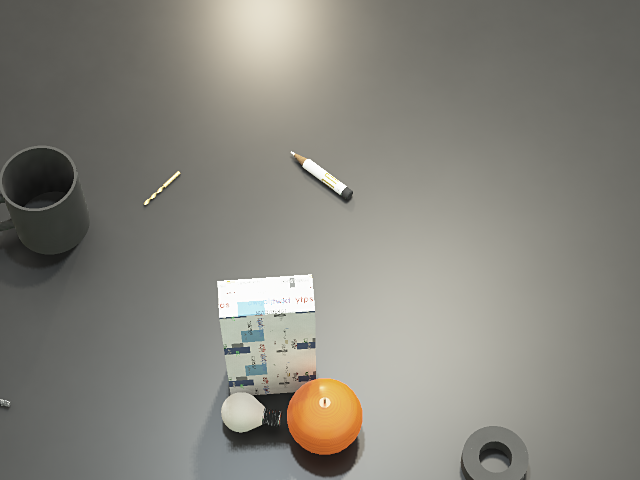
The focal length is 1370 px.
1. What's the 3D distance the box at (268, 333) to the spot at (291, 365)?
A: 0.14 metres
B: 0.08 metres
B
2. From the camera's viewpoint, is the box at (268, 333) closer in than the marker at (324, 176)?
A: No
B: Yes
B
3. how far the marker at (324, 176) from the bulb at (247, 413)
A: 0.08 metres
B: 0.30 metres
C: 0.16 metres
B
4. Estimate depth: the bulb at (247, 413).
A: 0.78 metres
B: 0.45 metres
C: 1.32 metres
D: 0.27 metres
C
5. What depth would a depth sensor at the camera report for the spot at (258, 367)?
A: 0.84 metres
B: 1.31 metres
C: 2.07 metres
B
6. Report the depth value at the spot at (273, 176).
A: 1.50 metres
B: 0.81 metres
C: 2.77 metres
A
7. Is the spot at (421, 38) located more distant from the camera compared to the spot at (291, 365)?
A: No
B: Yes
B
8. Camera-to-spot at (263, 337) range?
A: 0.88 metres
B: 1.26 metres
B
